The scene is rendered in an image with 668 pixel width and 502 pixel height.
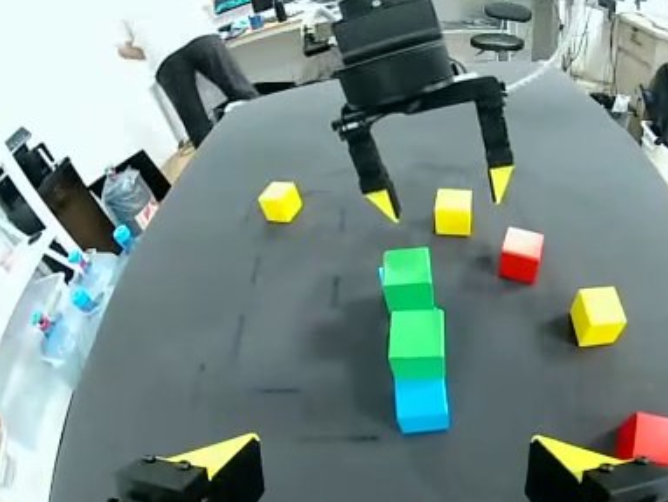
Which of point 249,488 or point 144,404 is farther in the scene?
point 144,404

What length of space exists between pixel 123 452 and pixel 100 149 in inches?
96.01

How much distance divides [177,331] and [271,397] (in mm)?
134

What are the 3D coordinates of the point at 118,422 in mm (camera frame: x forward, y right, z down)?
(273, -209, 146)

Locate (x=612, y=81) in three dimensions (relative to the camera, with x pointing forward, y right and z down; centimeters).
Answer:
(149.1, 150.0, -106.0)

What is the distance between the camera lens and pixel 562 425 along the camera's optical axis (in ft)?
0.583

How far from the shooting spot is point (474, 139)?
423mm

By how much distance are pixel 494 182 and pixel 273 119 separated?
0.459 metres

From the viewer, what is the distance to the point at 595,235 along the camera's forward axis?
10.79 inches

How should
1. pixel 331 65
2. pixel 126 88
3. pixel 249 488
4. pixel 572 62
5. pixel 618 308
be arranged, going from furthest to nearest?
pixel 331 65 > pixel 126 88 > pixel 572 62 > pixel 618 308 > pixel 249 488

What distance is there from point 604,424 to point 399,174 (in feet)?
1.047

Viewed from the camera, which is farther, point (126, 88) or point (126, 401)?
point (126, 88)

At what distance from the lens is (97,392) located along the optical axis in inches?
12.03

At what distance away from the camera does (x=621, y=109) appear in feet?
4.510

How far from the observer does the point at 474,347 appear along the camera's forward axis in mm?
236

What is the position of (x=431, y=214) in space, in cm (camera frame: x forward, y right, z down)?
(34.2, 9.1, -3.6)

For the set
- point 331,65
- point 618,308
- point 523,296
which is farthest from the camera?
point 331,65

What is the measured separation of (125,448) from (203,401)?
9.6cm

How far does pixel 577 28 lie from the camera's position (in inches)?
68.93

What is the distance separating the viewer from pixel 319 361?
26.3cm

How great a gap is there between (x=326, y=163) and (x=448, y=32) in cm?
235.4

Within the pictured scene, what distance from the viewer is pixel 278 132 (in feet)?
1.884

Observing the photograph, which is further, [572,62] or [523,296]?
[572,62]
